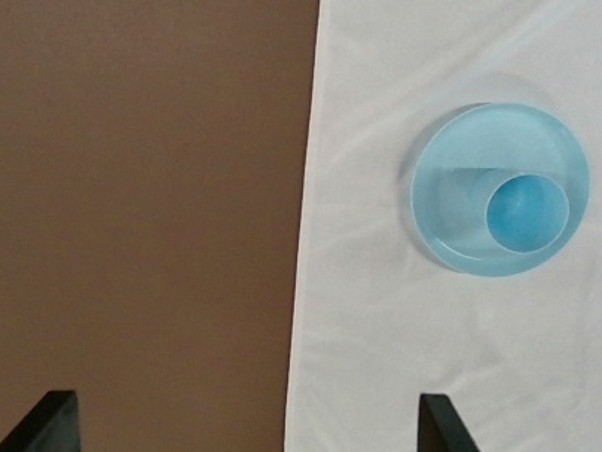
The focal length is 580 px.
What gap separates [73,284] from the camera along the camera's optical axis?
2.097 feet

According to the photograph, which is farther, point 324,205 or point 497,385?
point 497,385

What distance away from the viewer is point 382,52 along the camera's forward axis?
0.578 m

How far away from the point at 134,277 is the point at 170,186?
0.112m

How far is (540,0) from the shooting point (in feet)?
1.857

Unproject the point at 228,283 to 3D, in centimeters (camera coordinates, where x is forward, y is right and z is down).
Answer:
(64.0, -8.1, 6.3)

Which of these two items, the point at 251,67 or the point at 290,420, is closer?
the point at 251,67

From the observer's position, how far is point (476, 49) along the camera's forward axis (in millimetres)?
578

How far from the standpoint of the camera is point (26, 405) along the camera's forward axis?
678 mm

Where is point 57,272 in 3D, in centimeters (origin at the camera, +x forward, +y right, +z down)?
(63.5, -27.3, 5.2)

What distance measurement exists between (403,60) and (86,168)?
34.9cm

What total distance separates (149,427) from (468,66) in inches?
21.41

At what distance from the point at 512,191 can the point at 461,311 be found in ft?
0.493

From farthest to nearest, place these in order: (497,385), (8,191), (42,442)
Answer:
(497,385)
(8,191)
(42,442)

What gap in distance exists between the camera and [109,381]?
671 millimetres

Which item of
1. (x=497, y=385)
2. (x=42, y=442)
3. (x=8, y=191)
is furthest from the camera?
(x=497, y=385)

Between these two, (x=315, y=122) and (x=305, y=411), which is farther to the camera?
(x=305, y=411)

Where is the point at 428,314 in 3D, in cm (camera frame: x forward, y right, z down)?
(65.2, 14.2, 9.8)

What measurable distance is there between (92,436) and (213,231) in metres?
0.299

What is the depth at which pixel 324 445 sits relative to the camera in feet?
2.283

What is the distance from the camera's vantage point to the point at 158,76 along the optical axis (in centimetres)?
58.2

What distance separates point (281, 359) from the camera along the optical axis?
66.5 cm

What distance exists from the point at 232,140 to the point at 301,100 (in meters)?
0.082
